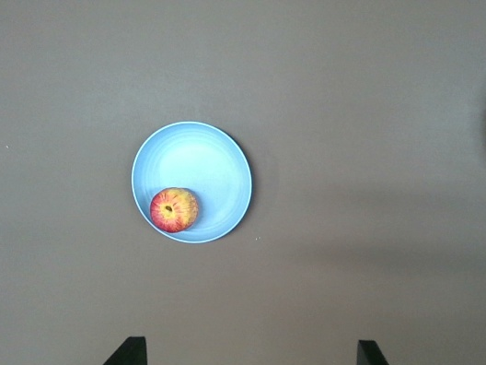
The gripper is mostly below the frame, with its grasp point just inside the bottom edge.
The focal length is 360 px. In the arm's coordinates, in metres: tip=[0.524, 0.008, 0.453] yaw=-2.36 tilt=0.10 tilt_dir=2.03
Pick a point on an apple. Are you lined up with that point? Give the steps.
Apple: pixel (173, 210)
Going straight down, the gripper lands at: (277, 213)
Gap right in the picture: about -0.161 m
Gap up in the picture: about 0.016 m
Picture right, in the arm's axes = (cos(yaw), sin(yaw)) = (cos(-2.36), sin(-2.36)) = (-0.710, -0.704)
Picture up, in the arm's axes = (-sin(yaw), cos(yaw)) = (0.704, -0.710)
Move = gap right * picture right + gap up * picture up = -0.161 * (-0.710, -0.704) + 0.016 * (0.704, -0.710) = (0.126, 0.102) m
New position = tip + move = (0.524, 0.008) + (0.126, 0.102) = (0.650, 0.110) m
Distance to move = sqrt(0.126^2 + 0.102^2) = 0.162 m
Lined up (within 0.02 m)? 0.162 >= 0.02, so no
